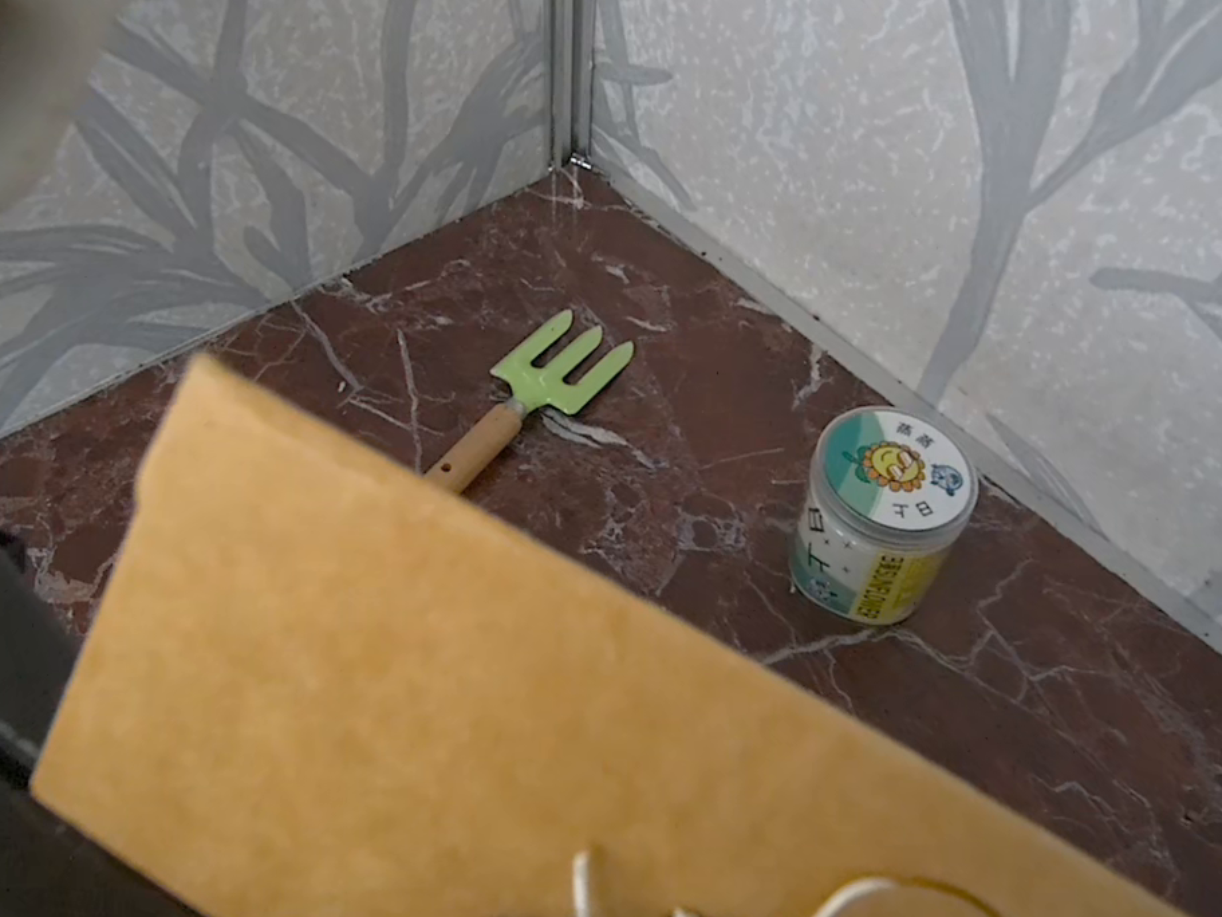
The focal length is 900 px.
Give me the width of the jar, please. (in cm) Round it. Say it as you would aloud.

seven centimetres

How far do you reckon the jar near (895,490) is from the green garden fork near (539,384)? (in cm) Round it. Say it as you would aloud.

twenty-five centimetres

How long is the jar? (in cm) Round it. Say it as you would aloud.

eleven centimetres

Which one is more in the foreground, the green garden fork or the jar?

the jar

